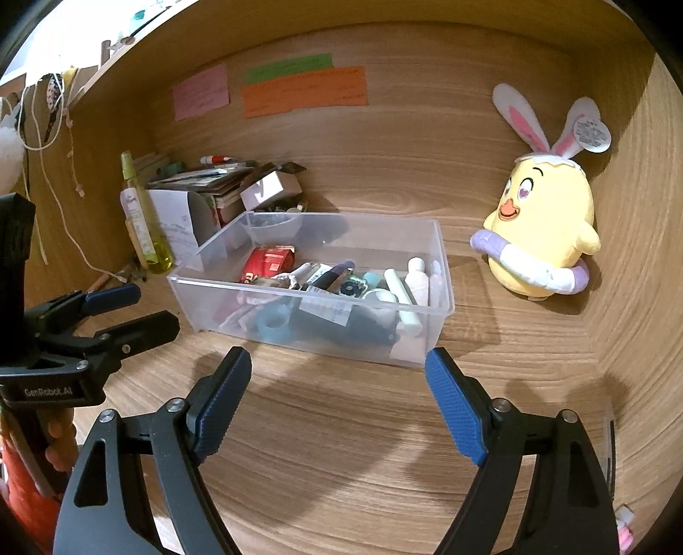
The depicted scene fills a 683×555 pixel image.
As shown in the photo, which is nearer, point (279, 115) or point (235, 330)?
point (235, 330)

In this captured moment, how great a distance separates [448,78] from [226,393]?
413mm

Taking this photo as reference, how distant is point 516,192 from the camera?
23.6 cm

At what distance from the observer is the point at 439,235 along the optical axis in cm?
26.2

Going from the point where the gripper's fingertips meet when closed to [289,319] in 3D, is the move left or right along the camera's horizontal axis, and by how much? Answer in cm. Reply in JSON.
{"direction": "left", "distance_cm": 4.1}

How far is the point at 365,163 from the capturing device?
37.2 cm

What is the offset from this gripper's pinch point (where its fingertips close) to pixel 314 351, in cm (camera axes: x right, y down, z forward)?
(-2.2, 2.7, 10.9)

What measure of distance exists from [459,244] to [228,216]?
14.68 inches

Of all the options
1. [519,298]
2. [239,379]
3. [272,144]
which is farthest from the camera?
[272,144]

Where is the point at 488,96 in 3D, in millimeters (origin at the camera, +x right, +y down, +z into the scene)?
(209, -258, 251)

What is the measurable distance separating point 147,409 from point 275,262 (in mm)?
232

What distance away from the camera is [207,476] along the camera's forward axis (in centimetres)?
14.0

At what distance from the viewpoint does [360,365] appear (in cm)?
22.7

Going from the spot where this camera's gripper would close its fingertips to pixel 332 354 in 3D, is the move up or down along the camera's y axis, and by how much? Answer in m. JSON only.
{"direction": "down", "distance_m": 0.029}

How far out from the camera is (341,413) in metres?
0.190

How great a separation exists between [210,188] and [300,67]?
234 millimetres

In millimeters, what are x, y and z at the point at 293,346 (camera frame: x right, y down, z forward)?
(-41, 60, 242)

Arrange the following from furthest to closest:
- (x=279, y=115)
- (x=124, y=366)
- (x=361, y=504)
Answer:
(x=279, y=115) > (x=124, y=366) > (x=361, y=504)

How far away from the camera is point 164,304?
1.039 feet

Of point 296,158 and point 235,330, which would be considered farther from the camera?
point 296,158

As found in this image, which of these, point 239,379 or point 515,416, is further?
point 239,379

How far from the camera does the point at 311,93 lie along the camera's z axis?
323 mm

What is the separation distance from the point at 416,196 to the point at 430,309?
10.24 inches

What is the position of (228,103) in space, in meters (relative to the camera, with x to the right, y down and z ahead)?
(-0.192, -0.316, 0.356)

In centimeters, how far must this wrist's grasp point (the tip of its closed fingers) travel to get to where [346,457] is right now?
9.3

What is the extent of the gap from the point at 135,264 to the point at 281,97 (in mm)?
407

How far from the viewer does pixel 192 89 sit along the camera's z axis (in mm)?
346
